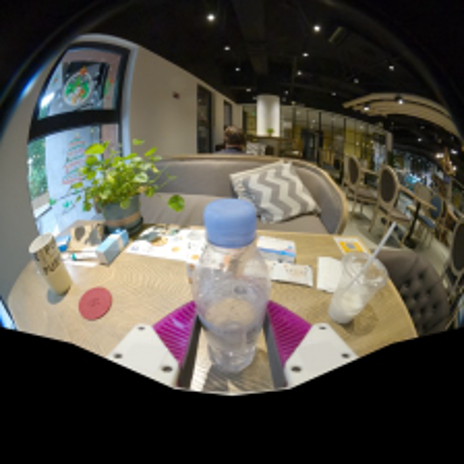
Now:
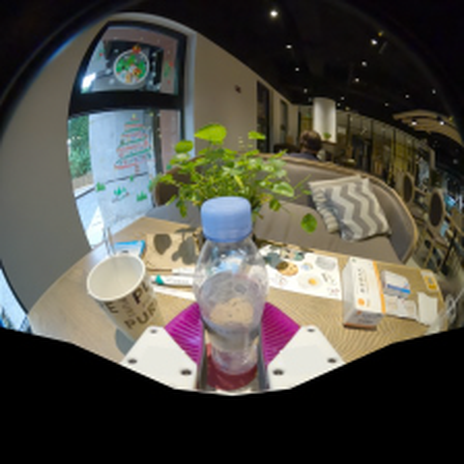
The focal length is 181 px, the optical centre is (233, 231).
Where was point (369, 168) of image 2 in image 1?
[319, 159]
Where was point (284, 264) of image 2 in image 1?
[158, 238]
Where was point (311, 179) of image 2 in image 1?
[233, 171]
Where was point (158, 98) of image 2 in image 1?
[99, 114]
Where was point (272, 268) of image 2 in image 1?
[147, 242]
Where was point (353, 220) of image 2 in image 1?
[271, 203]
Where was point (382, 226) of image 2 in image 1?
[307, 205]
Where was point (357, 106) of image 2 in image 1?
[304, 99]
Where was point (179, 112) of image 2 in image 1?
[117, 125]
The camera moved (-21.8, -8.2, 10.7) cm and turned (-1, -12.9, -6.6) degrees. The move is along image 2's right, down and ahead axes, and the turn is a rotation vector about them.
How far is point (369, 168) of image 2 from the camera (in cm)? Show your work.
Same point in image 1: (319, 159)
Lens distortion: too large to triangulate
Depth by eye ≈ 430.4 cm
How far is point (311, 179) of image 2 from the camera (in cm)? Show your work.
Same point in image 1: (233, 171)
Lens distortion: too large to triangulate
Depth by eye ≈ 119.7 cm
